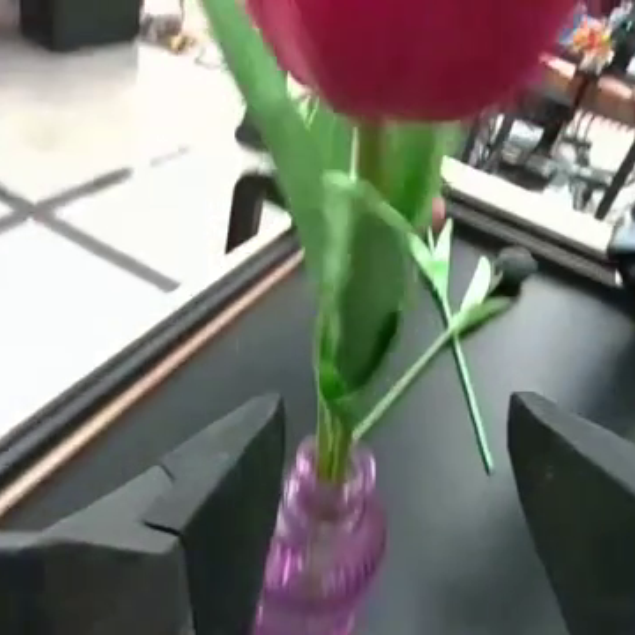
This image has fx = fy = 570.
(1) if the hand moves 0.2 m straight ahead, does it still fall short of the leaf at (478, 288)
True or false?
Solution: true
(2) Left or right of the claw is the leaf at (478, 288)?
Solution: right
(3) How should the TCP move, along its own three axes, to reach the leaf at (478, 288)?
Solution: right by 0.109 m, down by 0.099 m, forward by 0.424 m
